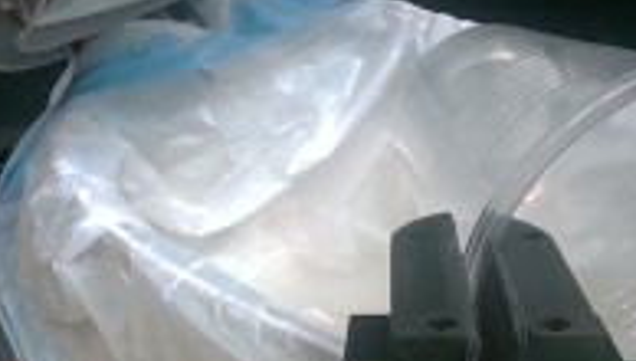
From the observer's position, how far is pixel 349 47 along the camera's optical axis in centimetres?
29.7

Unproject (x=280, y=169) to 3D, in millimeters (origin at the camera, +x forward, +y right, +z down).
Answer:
(277, -14, -4)

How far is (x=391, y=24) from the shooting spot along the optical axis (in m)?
0.30

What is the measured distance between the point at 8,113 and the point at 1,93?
47mm

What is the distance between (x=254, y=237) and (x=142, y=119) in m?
0.07

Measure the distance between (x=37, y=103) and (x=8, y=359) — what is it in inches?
17.35

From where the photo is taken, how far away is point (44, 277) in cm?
19.9

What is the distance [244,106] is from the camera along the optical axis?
0.873ft

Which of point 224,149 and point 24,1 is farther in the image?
point 224,149

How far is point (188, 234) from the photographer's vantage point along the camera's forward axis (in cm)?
26.5

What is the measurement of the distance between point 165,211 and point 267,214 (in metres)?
0.04

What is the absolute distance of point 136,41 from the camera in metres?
0.22

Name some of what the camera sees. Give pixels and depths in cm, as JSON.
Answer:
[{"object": "bag", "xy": [198, 287], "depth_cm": 16.4}]

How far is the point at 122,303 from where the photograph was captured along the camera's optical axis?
179mm

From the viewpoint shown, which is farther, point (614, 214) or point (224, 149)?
point (224, 149)

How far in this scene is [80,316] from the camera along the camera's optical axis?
0.20 meters

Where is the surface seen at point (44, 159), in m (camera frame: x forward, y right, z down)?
(0.201, -0.073, -0.005)

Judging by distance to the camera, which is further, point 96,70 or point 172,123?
point 172,123
